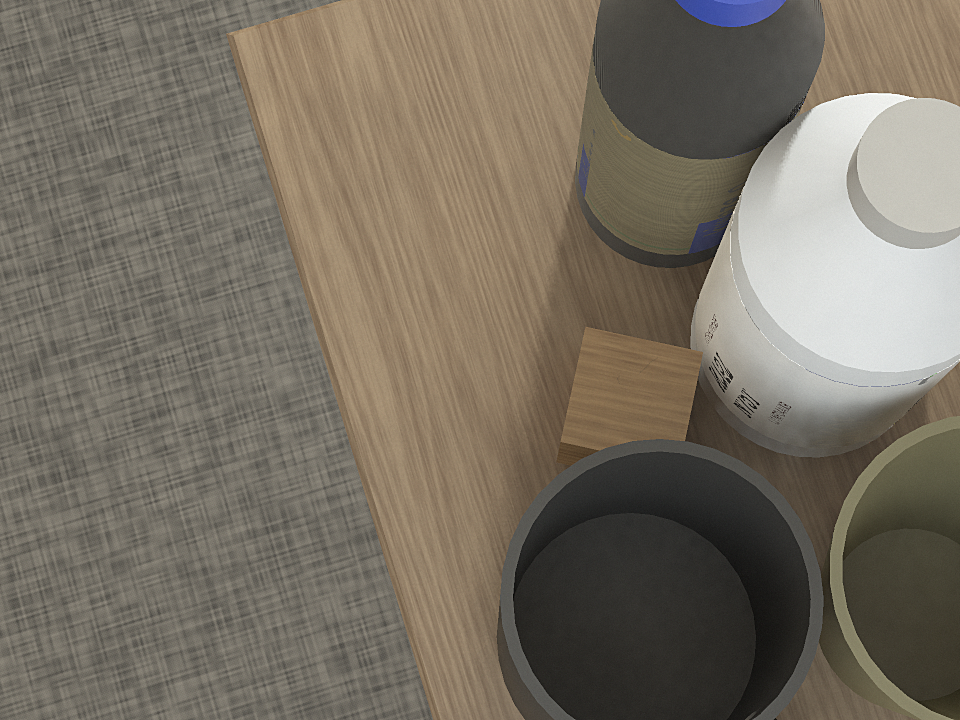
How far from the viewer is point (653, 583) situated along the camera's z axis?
0.594 metres

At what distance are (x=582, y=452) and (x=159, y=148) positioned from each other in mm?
913

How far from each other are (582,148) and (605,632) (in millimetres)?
135

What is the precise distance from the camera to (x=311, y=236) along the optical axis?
62.0 centimetres

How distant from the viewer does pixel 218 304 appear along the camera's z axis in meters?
1.420

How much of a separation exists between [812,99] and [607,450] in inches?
6.93

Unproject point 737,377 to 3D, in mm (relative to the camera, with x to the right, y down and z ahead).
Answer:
(68, 5, 561)

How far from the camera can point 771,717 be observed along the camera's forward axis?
487 mm

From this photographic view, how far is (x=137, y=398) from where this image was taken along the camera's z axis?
1.407 meters

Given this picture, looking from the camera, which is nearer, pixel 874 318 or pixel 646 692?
pixel 874 318

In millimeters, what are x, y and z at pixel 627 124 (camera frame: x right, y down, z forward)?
(36, -57, 517)

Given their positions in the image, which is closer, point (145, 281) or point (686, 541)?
point (686, 541)

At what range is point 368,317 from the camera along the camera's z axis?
2.017ft

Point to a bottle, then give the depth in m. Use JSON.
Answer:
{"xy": [837, 277], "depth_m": 0.478}

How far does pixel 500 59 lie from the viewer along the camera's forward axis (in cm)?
63.2

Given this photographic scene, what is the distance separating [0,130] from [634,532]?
0.949 m

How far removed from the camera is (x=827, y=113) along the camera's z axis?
1.637ft

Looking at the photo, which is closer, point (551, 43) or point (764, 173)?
point (764, 173)
